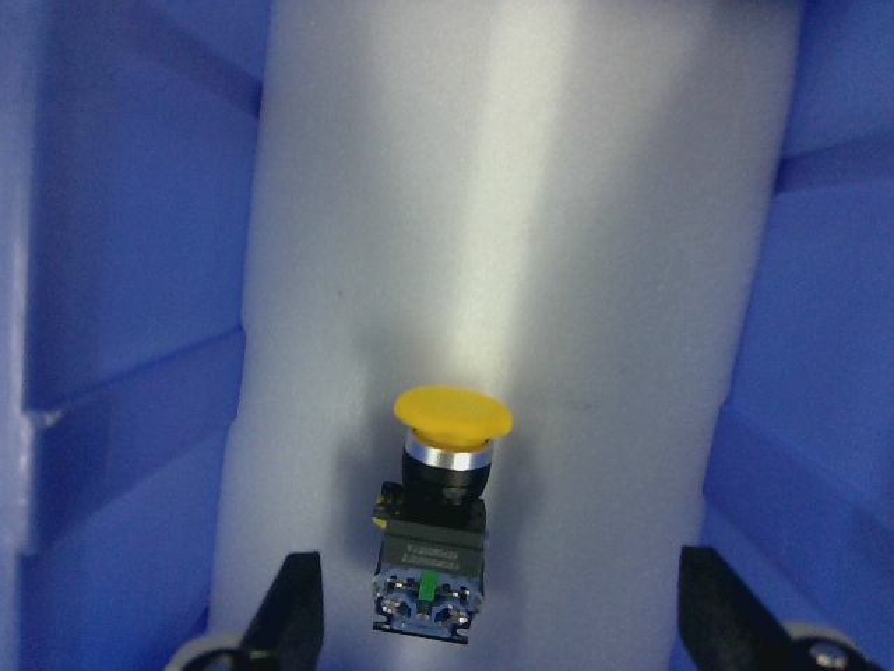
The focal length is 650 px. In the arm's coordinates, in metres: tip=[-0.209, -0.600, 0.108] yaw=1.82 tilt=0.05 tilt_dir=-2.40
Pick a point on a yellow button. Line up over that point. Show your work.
Yellow button: at (457, 420)
Where the gripper would land: (489, 492)
Gap right in the image ≈ -0.011 m
Gap up in the image ≈ 0.026 m
Image right, in the arm's axes = (cos(yaw), sin(yaw)) = (cos(1.82), sin(1.82)) = (-0.247, 0.969)
Image up, in the arm's axes = (-sin(yaw), cos(yaw)) = (-0.969, -0.247)
Move = gap right * image right + gap up * image up = -0.011 * (-0.247, 0.969) + 0.026 * (-0.969, -0.247) = (-0.022, -0.017) m
New position = tip + move = (-0.209, -0.600) + (-0.022, -0.017) = (-0.231, -0.617) m
Distance to move = sqrt((-0.022)^2 + (-0.017)^2) = 0.028 m
Already lined up (within 0.02 m)? 0.028 >= 0.02, so no
